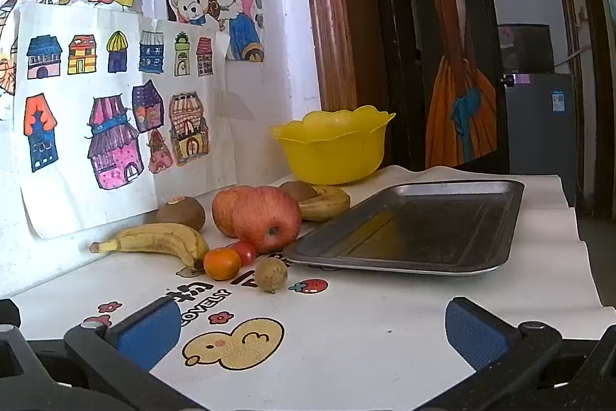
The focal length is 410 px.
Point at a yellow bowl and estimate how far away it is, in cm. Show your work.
Location: (330, 147)
Opposite edges: (284, 152), (384, 142)
Size in the image = √((384 - 284)² + (152 - 142)²) = 100 px
True size ≈ 16.3 cm
Distance from the camera = focal length · true size / size in the image = 410 · 16.3 / 100 = 66.8 cm
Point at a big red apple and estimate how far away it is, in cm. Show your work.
Location: (267, 218)
Opposite edges: (234, 229), (299, 208)
Size in the image = √((299 - 234)² + (229 - 208)²) = 68 px
True size ≈ 6.7 cm
Distance from the camera = focal length · true size / size in the image = 410 · 6.7 / 68 = 40.4 cm
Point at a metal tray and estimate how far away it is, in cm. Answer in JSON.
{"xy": [449, 226], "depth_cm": 42.5}
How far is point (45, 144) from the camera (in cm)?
36.7
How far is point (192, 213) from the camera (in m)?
0.487
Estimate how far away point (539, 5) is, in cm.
199.0
